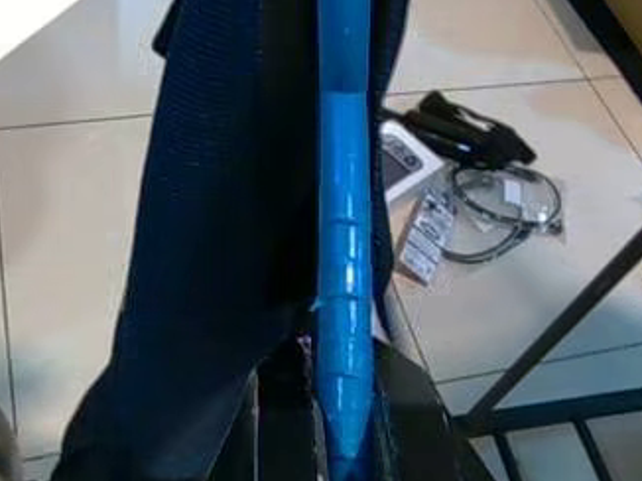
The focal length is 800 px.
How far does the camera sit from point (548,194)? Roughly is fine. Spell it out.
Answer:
One thousand two hundred forty-three millimetres.
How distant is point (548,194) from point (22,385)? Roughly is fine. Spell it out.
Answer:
Eight hundred fourteen millimetres.
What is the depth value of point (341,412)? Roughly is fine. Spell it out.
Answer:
Eighty millimetres.
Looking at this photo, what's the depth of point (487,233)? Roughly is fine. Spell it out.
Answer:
One thousand one hundred sixty-nine millimetres.
